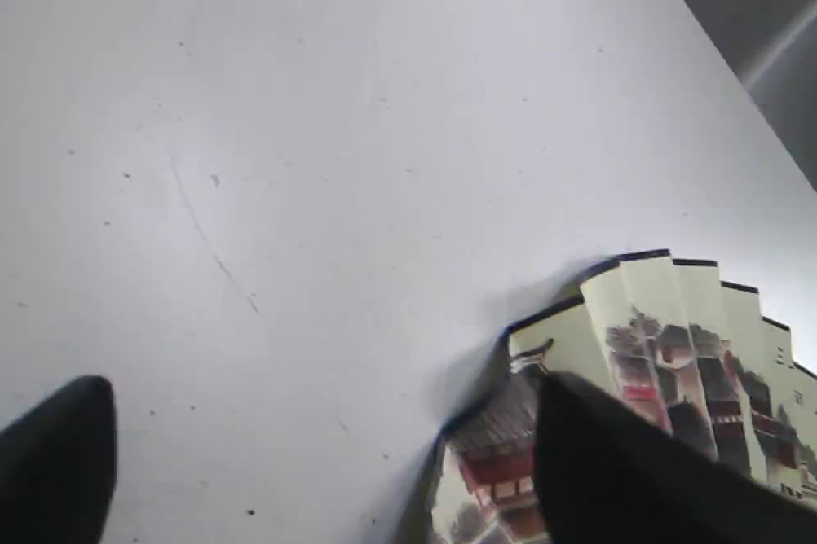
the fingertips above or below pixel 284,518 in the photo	above
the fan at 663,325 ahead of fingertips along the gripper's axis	23.1 centimeters
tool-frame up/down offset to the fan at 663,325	9.3 centimeters down
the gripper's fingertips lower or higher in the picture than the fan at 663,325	lower
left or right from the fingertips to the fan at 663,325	right
